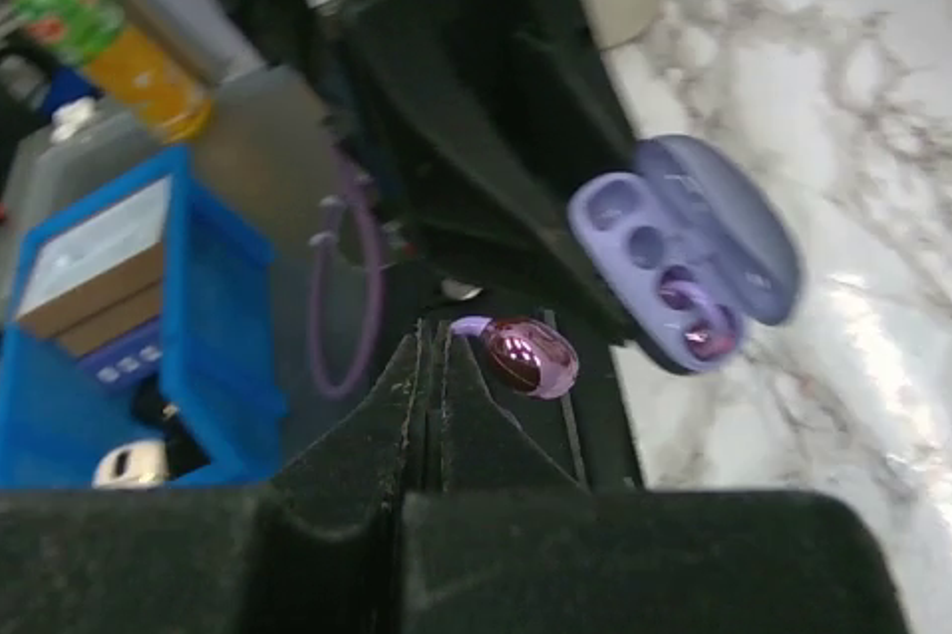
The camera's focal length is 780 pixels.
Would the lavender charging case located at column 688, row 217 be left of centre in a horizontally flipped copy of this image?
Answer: Yes
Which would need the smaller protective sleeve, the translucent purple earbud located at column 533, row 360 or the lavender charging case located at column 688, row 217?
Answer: The translucent purple earbud
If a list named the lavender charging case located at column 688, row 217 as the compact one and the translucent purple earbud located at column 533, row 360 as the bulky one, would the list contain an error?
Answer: Yes
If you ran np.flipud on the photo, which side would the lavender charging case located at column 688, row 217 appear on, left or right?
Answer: Right
